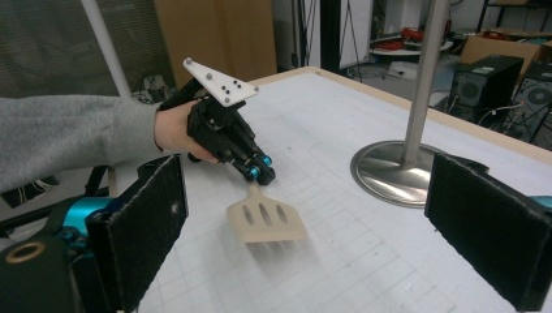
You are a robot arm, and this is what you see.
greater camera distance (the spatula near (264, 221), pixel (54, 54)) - Pixel (54, 54).
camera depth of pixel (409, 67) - 253 centimeters.
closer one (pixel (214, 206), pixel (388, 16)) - Pixel (214, 206).
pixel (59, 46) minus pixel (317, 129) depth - 167 centimeters.
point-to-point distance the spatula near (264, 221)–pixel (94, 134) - 26 centimeters.
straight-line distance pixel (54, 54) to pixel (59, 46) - 7 centimeters.
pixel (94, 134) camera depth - 37 centimeters.
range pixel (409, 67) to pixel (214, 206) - 267 centimeters.
